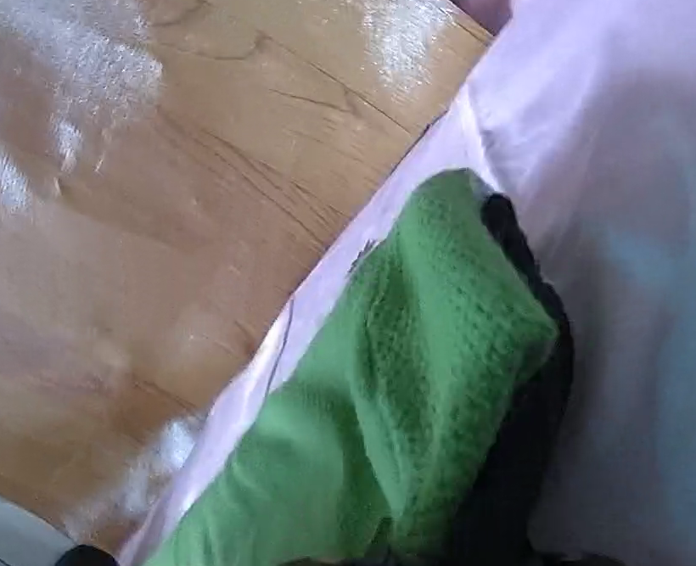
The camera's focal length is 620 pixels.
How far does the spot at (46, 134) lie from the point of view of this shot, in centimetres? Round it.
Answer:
about 51 centimetres
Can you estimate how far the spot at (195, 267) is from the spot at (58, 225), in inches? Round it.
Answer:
about 6 inches
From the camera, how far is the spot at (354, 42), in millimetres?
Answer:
about 460 millimetres
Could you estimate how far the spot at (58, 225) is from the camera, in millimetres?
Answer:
about 563 millimetres
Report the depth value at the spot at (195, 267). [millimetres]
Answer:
about 586 millimetres
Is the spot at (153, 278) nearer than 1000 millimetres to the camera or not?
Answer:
yep
